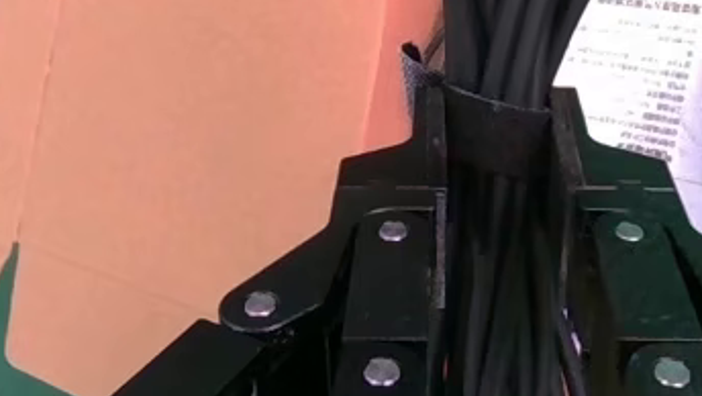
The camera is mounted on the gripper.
Looking through the camera, the point at (694, 43) is about 265 millimeters away.
The camera is separated from the point at (296, 211) by 329 millimeters.
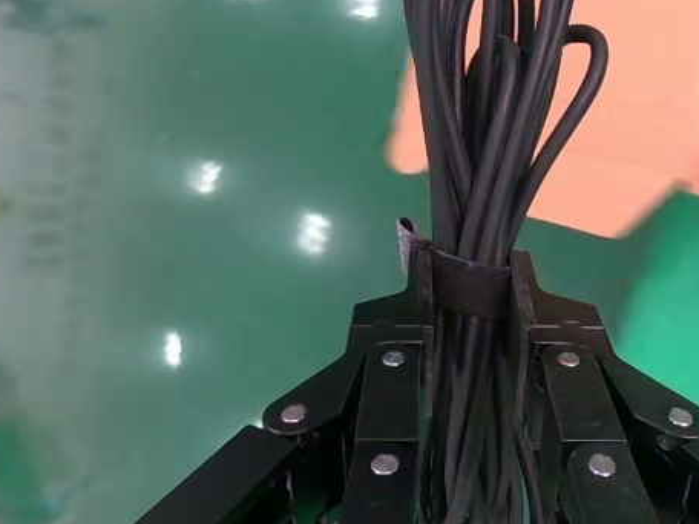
Looking through the camera, the point at (324, 207) is about 642 millimeters away.
The camera is separated from the point at (696, 495) by 94 millimeters.
